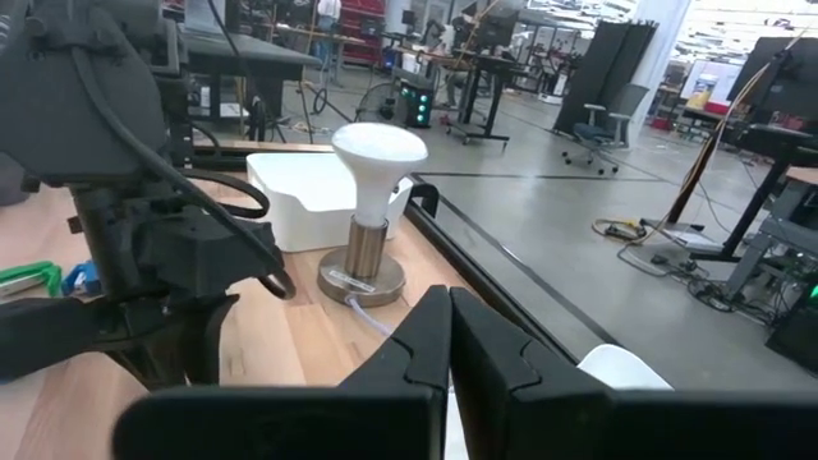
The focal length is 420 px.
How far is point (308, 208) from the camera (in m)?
0.48
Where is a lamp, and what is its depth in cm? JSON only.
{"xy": [378, 148], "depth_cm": 38.1}
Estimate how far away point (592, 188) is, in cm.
414.6
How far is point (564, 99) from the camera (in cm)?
504.3
